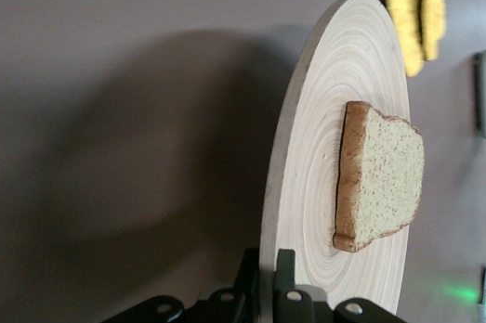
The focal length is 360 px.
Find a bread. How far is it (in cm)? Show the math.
Position in the image: (382, 153)
Endpoints: (375, 239), (385, 116)
Span in the image = √((385 - 375)² + (239 - 116)²) = 123 px
Real span ≈ 9.2 cm
Depth = focal length · real span / span in the image = 360 · 9.2 / 123 = 26.9 cm
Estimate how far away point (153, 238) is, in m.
0.211
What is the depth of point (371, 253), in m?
0.299
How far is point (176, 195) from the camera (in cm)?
22.4
